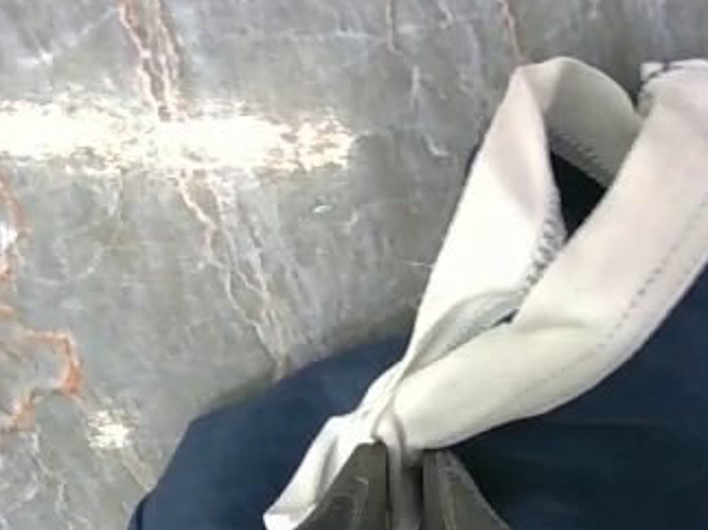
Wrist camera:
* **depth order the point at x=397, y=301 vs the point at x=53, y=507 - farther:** the point at x=53, y=507
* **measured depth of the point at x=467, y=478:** 12.1 cm
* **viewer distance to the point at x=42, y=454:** 18.3 cm
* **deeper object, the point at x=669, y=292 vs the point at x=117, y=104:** the point at x=117, y=104
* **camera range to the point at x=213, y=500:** 16.1 cm
